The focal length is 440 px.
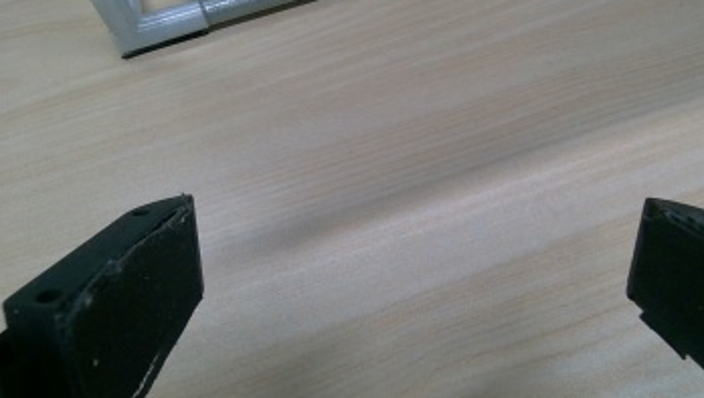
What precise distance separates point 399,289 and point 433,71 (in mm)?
85

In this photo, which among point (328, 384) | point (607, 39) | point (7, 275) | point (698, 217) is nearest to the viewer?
point (698, 217)

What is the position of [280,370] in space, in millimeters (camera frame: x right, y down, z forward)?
(-19, 46, 121)

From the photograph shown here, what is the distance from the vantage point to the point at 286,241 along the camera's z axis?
0.453 feet

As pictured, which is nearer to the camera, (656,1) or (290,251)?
(290,251)

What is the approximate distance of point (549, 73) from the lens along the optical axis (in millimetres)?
160

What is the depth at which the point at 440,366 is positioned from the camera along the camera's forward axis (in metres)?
0.117

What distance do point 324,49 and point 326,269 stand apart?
0.091m

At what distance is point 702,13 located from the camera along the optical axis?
16.8cm

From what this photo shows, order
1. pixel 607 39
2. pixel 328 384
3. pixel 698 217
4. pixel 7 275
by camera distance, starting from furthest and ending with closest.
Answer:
pixel 607 39
pixel 7 275
pixel 328 384
pixel 698 217

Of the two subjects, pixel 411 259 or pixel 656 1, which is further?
pixel 656 1

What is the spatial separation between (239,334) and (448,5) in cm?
15.0

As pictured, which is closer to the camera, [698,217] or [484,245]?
[698,217]

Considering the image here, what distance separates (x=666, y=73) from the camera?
0.156 meters

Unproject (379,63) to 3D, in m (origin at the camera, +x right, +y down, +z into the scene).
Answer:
(0.011, -0.052, 0.169)

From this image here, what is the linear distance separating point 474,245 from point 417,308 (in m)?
0.026

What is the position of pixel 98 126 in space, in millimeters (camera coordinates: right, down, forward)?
(-93, -27, 165)

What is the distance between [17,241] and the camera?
5.74 inches

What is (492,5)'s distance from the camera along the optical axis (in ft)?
0.585

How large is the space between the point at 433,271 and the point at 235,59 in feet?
0.373

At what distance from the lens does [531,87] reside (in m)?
0.157

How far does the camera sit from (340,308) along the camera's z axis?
127mm

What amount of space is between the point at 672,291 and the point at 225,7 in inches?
6.95
